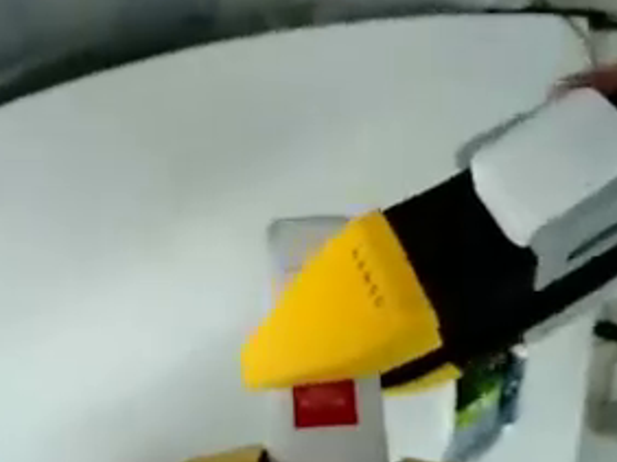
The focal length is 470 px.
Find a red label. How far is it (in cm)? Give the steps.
Position in the image: (322, 406)
Edge pixels: (294, 406), (355, 403)
Size in the image = sqrt((355 - 294)**2 + (406 - 403)**2) = 61 px
Real size ~ 1.4 cm
Depth = focal length * real size / size in the image = 470 * 1.4 / 61 = 10.8 cm
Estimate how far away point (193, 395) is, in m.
0.204
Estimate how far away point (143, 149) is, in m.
0.172
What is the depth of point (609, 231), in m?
0.079
